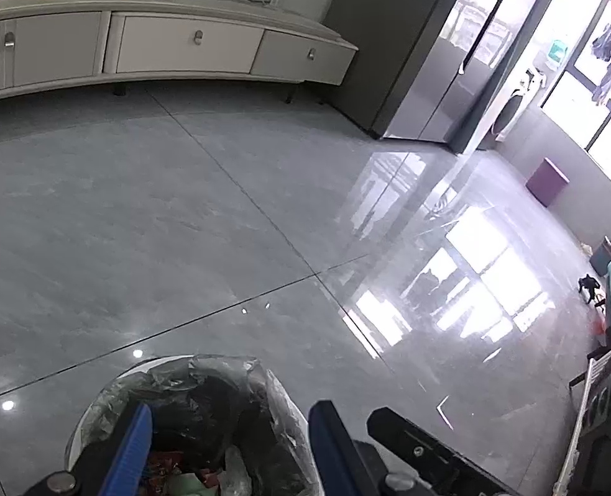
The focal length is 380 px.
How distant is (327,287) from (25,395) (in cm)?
72.1

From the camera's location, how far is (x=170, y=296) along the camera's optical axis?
0.734 metres

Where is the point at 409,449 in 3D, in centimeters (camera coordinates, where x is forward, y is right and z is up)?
(17.9, 6.0, -10.3)

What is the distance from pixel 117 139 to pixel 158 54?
36.3cm

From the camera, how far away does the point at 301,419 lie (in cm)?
37.3

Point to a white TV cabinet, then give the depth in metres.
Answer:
[111,51], 1.002 metres

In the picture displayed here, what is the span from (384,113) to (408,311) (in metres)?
1.123

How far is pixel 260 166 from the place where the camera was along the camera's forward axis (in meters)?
1.232

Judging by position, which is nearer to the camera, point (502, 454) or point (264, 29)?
point (502, 454)

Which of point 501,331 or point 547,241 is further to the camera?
point 547,241

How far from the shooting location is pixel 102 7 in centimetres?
86.1

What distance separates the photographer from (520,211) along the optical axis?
243.5cm

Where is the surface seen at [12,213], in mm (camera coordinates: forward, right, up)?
(692, -664, 110)

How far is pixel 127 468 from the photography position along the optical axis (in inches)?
3.03

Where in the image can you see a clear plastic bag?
[235,480]

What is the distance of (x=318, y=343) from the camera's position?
0.816 m

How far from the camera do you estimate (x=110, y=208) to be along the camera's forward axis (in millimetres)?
829

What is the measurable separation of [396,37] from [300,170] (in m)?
0.919

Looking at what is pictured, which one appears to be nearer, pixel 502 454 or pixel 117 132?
pixel 502 454
